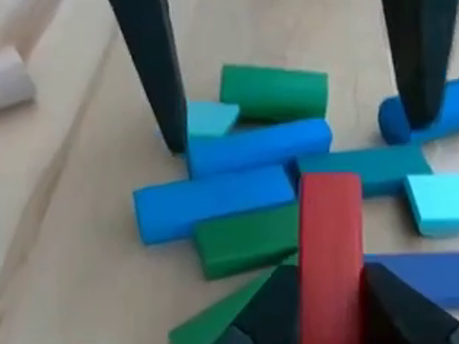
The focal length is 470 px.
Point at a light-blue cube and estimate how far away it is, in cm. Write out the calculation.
Position in the image: (449, 210)
Edge pixels: (437, 175), (456, 233)
Apparent span = √((456 − 437)² + (233 − 175)²) = 61 px
Actual span ≈ 3.2 cm
Distance from the camera = focal length × actual span / apparent span = 470 × 3.2 / 61 = 24.7 cm
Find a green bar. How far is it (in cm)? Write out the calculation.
Position in the image: (248, 239)
Edge pixels: (243, 213), (254, 267)
Apparent span = √((254 − 243)² + (267 − 213)²) = 55 px
Actual span ≈ 2.6 cm
Distance from the camera = focal length × actual span / apparent span = 470 × 2.6 / 55 = 22.2 cm
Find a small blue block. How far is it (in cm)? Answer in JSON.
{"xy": [177, 203], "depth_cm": 22.1}
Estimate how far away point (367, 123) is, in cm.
29.2
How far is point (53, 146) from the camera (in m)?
0.250
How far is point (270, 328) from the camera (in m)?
0.073
